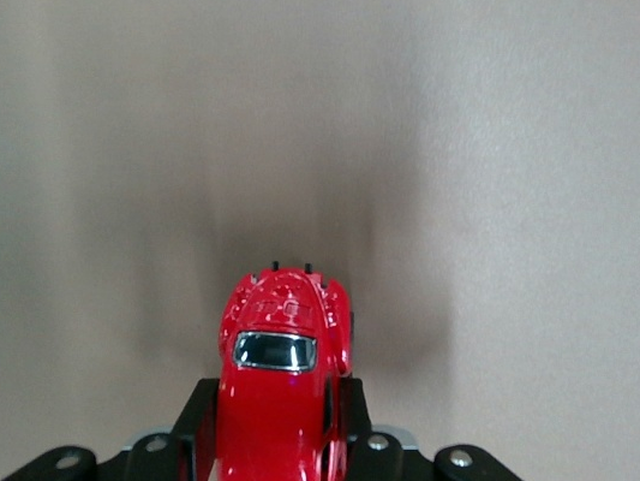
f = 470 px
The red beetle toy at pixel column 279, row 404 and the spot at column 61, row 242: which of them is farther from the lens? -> The spot at column 61, row 242
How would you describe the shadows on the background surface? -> The shadows are soft and blurry.
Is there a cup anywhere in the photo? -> No, there is no cup in the photo.
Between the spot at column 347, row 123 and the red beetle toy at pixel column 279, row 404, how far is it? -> Approx. 9.4 cm
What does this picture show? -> A shiny red toy car is held between the black jaws of a gripper in front of a plain greyish surface.
